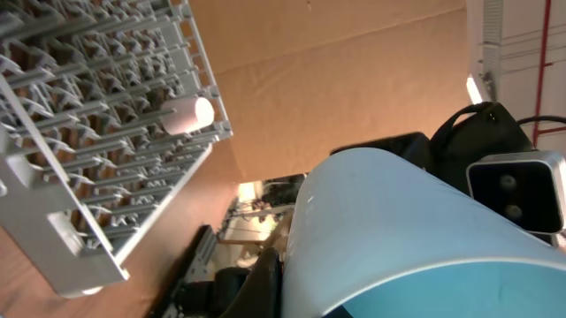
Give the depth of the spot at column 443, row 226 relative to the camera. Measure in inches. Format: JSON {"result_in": 2.4}
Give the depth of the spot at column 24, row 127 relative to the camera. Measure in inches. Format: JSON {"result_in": 10.7}
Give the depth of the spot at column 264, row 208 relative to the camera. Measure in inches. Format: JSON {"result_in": 134.0}
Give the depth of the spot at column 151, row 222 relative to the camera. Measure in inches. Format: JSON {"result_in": 19.8}
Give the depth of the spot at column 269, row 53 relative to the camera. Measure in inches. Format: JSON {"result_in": 33.9}
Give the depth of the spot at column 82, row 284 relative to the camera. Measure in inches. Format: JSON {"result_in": 13.8}
